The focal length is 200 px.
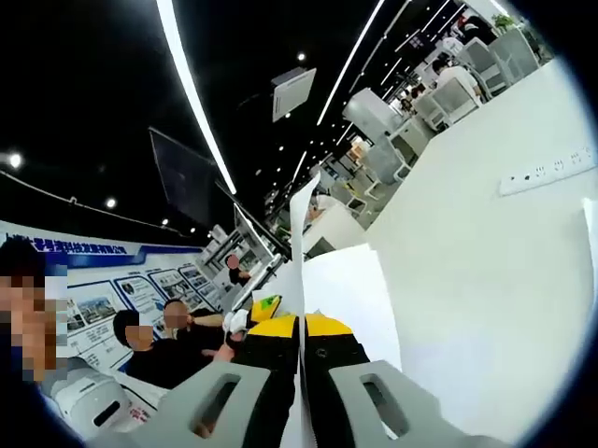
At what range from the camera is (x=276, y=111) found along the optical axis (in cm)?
299.1

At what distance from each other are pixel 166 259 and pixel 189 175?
3276mm

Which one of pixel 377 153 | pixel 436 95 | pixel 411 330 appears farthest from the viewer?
pixel 377 153

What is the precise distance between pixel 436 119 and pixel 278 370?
11.764 feet

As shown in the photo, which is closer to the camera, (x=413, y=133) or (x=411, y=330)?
(x=411, y=330)

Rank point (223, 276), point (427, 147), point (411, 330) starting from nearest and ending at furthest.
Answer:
point (411, 330)
point (427, 147)
point (223, 276)

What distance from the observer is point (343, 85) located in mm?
4546

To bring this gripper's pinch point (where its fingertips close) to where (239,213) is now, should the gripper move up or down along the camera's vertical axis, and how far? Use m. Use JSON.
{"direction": "up", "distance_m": 0.108}

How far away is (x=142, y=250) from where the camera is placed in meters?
2.478

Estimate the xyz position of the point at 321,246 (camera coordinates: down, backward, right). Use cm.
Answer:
(20.3, -199.7, 22.8)

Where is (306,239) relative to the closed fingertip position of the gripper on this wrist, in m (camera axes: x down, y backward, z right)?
(0.070, -1.866, 0.054)

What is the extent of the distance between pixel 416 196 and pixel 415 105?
311.9cm

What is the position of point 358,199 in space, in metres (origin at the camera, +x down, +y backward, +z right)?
(-0.378, -2.571, 0.797)

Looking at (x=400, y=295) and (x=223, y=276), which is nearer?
(x=400, y=295)

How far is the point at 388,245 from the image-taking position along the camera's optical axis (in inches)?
16.88

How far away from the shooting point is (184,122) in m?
2.156

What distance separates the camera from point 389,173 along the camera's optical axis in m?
2.086

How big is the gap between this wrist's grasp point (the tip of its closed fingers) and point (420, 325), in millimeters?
160

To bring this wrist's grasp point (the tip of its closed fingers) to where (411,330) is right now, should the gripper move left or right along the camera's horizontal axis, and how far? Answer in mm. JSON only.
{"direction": "right", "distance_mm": 127}

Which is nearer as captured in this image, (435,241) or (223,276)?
(435,241)

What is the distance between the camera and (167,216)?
345.8cm

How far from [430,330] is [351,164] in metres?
5.635

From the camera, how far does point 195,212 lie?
97.7 cm

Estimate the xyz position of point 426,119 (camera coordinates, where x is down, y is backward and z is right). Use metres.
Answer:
(-1.776, -2.394, 2.100)

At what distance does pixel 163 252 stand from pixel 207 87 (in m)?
3.061

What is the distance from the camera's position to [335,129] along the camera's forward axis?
5812 mm

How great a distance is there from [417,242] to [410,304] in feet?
0.490
